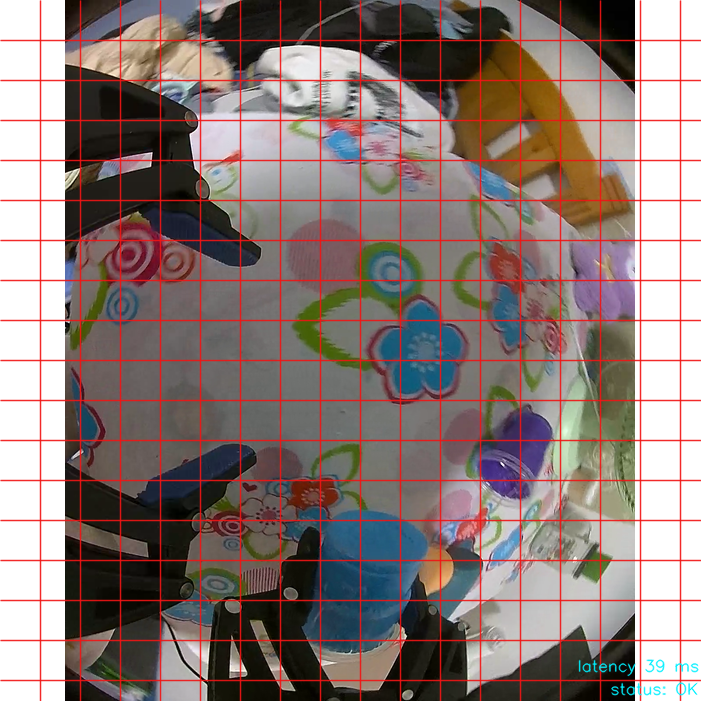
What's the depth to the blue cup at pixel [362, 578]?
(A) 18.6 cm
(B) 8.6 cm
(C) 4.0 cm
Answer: (B)
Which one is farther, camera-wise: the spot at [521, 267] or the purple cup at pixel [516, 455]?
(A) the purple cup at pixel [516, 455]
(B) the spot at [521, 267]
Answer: (B)
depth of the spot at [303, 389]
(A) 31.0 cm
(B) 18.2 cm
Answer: (B)
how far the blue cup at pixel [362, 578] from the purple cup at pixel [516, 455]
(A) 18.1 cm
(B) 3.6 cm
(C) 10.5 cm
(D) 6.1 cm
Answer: (A)
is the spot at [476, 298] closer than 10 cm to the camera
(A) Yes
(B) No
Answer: (B)
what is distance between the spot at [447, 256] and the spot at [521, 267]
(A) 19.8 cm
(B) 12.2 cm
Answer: (B)
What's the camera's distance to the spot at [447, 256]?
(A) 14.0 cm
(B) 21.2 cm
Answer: (B)
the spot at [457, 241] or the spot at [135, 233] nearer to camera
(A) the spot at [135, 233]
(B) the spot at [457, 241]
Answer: (A)
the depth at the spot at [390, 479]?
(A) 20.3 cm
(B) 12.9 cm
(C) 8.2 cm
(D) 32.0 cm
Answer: (A)
